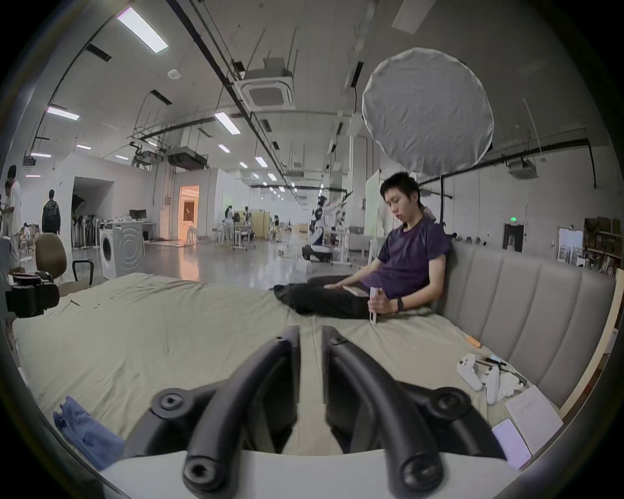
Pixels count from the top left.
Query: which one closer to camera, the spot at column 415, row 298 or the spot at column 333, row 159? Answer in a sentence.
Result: Comparing the spot at column 415, row 298 with the spot at column 333, row 159, the nearer to the camera is the spot at column 415, row 298.
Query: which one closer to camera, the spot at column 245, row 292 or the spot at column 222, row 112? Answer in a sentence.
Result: Comparing the spot at column 245, row 292 with the spot at column 222, row 112, the nearer to the camera is the spot at column 245, row 292.
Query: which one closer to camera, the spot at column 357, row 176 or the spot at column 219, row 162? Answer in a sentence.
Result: Comparing the spot at column 357, row 176 with the spot at column 219, row 162, the nearer to the camera is the spot at column 357, row 176.
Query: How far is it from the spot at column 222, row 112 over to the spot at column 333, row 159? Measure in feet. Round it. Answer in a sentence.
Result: The direct distance between the spot at column 222, row 112 and the spot at column 333, row 159 works out to 16 feet.
